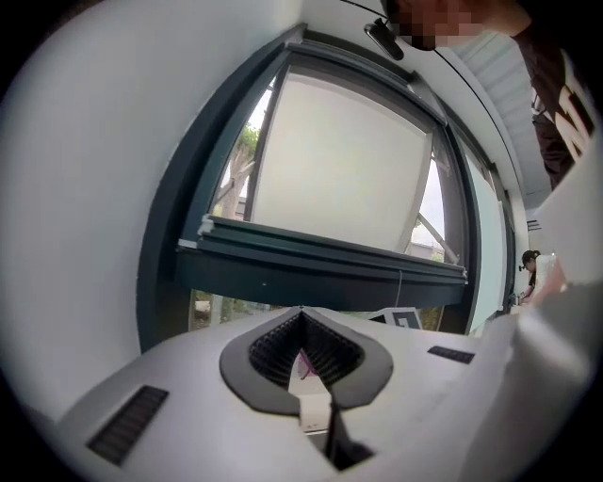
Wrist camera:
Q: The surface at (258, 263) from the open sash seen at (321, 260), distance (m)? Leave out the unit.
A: 0.093
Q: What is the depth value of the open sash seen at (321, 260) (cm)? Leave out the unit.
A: 20.9
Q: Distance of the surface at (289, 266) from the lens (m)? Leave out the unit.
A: 0.203
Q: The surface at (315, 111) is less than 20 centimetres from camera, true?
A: no
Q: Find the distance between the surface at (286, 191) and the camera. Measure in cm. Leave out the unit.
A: 52.6
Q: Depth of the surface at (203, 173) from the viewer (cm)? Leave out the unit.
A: 18.5
